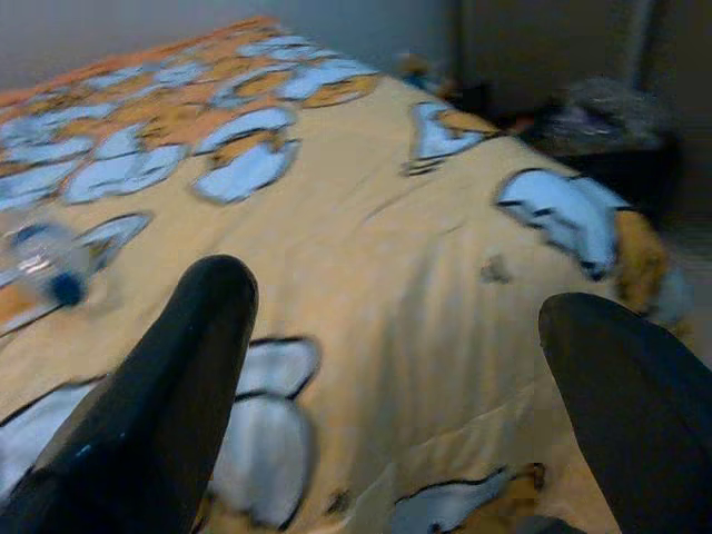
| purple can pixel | no purple can visible |
